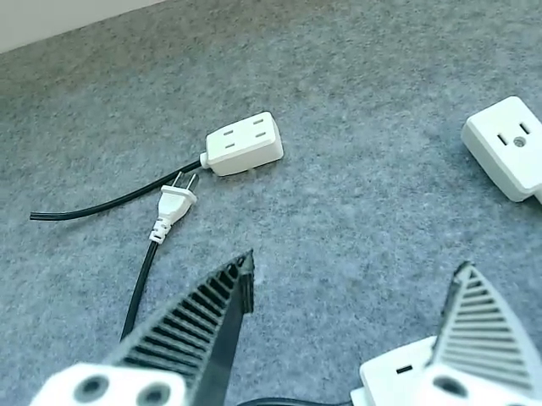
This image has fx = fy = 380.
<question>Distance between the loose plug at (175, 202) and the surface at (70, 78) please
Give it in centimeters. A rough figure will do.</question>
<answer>Looks like 22 cm.</answer>
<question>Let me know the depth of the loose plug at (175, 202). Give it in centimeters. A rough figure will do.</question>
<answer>24 cm.</answer>
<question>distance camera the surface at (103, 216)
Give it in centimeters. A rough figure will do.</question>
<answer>27 cm.</answer>
